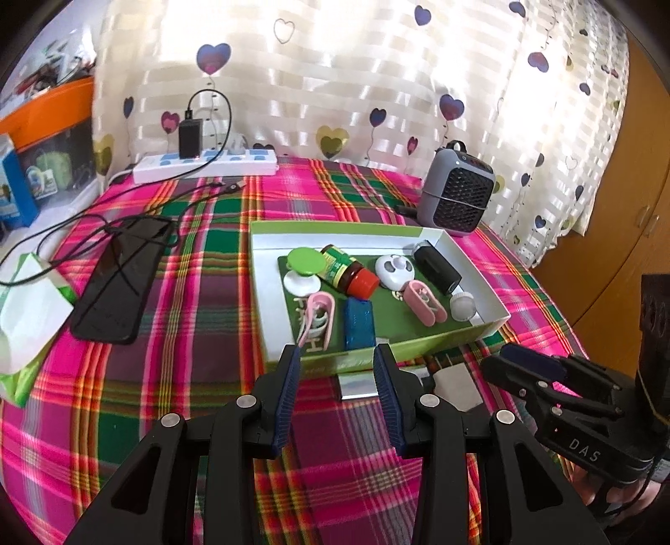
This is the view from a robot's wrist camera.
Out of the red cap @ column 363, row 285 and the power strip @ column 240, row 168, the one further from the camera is the power strip.
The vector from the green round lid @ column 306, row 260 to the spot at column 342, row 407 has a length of 119 millimetres.
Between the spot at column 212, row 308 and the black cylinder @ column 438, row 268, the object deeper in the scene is the black cylinder @ column 438, row 268.
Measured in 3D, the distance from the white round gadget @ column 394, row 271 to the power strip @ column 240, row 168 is 299 millimetres.
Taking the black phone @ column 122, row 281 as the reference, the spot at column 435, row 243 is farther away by 149 millimetres.
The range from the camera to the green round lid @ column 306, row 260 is 213 millimetres.
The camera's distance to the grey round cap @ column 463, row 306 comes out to 234 millimetres.
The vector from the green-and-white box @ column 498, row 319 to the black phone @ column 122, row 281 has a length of 357 millimetres.
